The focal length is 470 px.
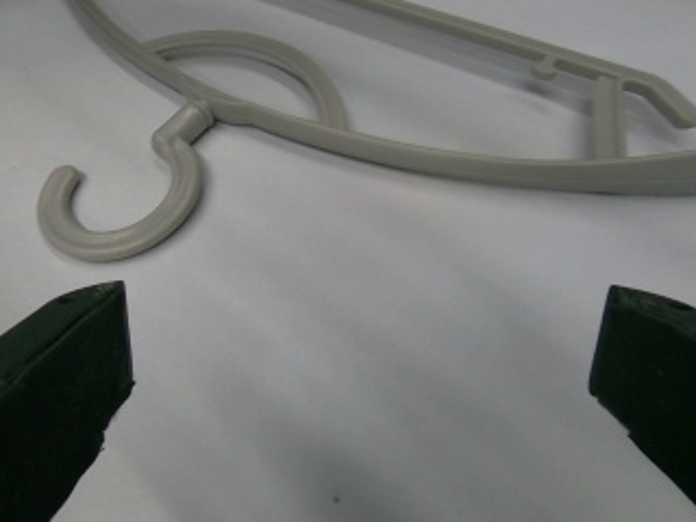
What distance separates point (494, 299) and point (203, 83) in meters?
0.156

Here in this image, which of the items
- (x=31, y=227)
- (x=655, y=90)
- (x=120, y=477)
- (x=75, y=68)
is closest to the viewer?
(x=120, y=477)

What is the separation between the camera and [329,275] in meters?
0.163

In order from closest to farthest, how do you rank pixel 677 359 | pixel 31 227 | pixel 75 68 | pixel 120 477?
pixel 677 359 → pixel 120 477 → pixel 31 227 → pixel 75 68

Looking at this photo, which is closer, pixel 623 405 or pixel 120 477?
pixel 623 405

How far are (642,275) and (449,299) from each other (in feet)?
0.218

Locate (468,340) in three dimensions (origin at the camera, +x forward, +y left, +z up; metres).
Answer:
(0.150, -0.037, -0.025)

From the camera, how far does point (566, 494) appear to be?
0.126 meters

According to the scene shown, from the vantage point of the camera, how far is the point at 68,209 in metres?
0.174

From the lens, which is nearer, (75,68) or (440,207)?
(440,207)

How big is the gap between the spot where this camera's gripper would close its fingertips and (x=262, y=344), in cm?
4.8

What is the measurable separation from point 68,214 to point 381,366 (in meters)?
0.130

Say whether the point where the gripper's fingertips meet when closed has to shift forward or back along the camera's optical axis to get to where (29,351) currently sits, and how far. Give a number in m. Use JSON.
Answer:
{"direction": "back", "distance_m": 0.054}

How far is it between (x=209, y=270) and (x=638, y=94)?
18.6 cm

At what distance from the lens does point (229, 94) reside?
21.4 centimetres

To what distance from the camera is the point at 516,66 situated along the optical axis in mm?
227

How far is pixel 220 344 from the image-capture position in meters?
0.148

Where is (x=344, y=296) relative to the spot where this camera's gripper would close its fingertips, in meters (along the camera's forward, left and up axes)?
(0.045, 0.001, -0.003)

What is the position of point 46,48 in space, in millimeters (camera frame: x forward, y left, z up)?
(235, 159, 112)

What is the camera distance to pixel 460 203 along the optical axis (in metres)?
0.181

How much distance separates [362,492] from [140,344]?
0.267 feet

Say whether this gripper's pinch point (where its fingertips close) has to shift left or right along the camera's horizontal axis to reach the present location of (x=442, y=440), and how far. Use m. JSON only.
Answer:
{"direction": "right", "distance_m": 0.026}

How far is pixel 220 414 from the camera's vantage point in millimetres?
136

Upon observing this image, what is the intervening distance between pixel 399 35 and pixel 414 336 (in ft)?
0.536

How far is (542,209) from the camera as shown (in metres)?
0.180

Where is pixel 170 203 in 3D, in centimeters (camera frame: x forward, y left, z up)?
(17.2, 6.7, 2.2)

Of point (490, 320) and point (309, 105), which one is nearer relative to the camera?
point (490, 320)
